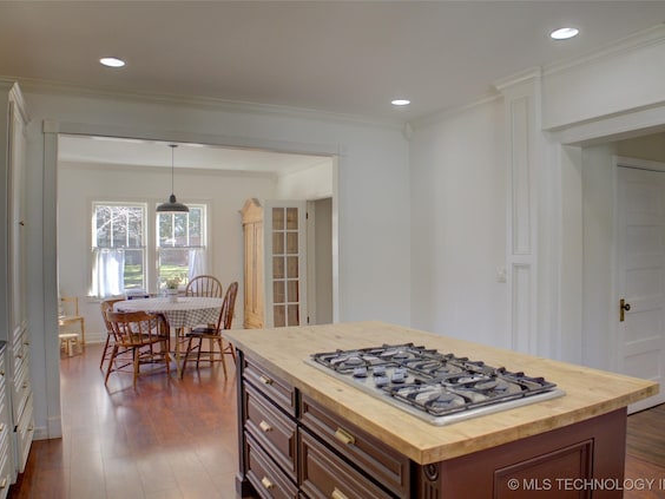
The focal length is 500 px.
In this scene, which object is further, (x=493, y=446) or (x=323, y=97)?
(x=323, y=97)

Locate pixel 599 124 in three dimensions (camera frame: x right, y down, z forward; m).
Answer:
(1.69, -0.79, 3.13)

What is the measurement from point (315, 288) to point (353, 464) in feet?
19.1

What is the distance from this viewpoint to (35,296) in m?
3.63

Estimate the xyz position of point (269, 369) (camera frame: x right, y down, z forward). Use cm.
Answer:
(-27, 52, 218)

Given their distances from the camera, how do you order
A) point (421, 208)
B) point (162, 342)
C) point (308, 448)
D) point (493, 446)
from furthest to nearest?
point (162, 342), point (421, 208), point (308, 448), point (493, 446)

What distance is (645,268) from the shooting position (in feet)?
13.1

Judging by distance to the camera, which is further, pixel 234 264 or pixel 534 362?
pixel 234 264

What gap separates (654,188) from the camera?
4.08 m

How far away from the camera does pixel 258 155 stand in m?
6.51

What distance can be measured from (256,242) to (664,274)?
5099mm

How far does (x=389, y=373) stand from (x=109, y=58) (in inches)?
105

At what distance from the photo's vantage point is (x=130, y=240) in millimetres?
7535

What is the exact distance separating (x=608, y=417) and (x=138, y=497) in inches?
95.4

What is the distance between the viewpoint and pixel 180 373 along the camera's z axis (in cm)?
529

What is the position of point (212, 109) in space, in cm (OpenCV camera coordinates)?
(-98, -115, 414)

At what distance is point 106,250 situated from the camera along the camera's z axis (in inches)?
290

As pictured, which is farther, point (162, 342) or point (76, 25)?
point (162, 342)

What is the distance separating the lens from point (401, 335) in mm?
2695

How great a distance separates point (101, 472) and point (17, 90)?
2.38 metres

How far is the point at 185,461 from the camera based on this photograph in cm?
321

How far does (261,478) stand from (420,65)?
8.79ft

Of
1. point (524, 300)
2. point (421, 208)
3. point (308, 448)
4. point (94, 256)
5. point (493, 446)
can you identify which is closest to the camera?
point (493, 446)
